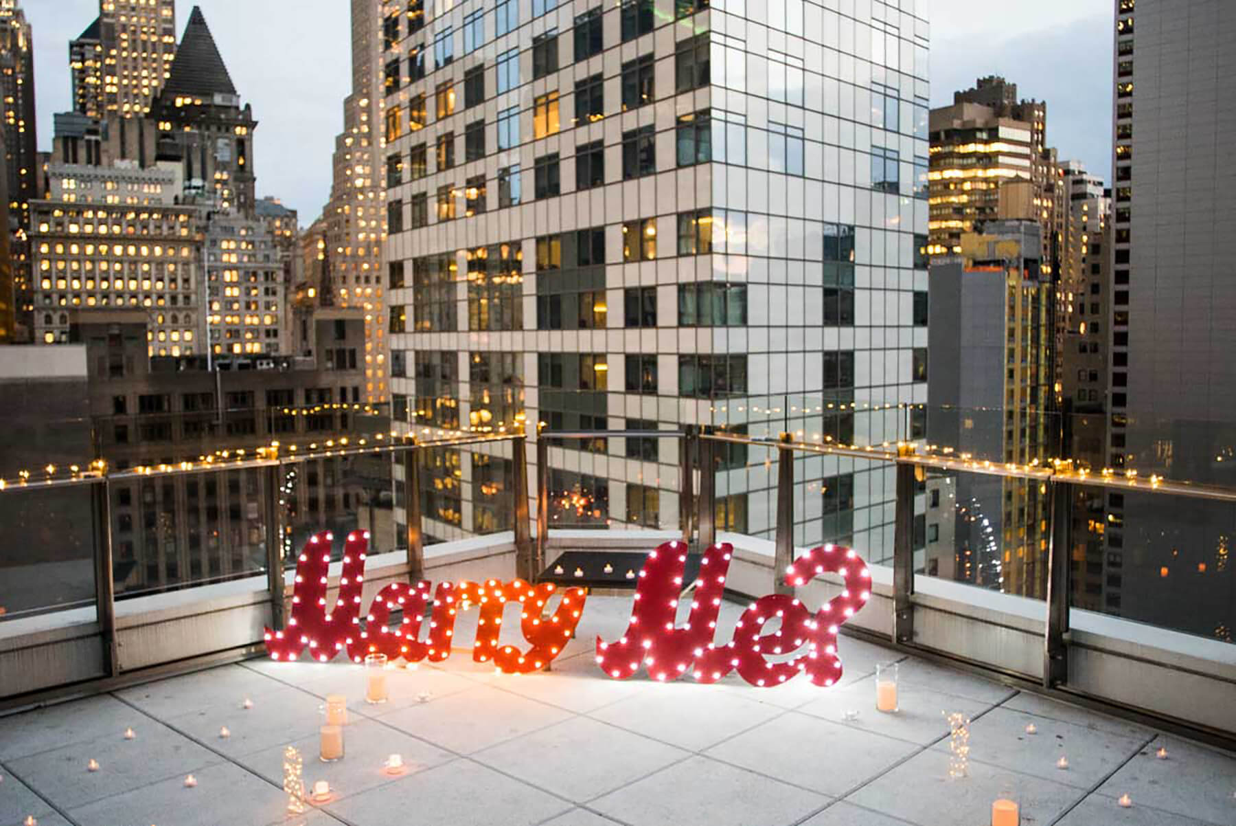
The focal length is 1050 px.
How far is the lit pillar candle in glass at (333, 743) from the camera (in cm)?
873.4
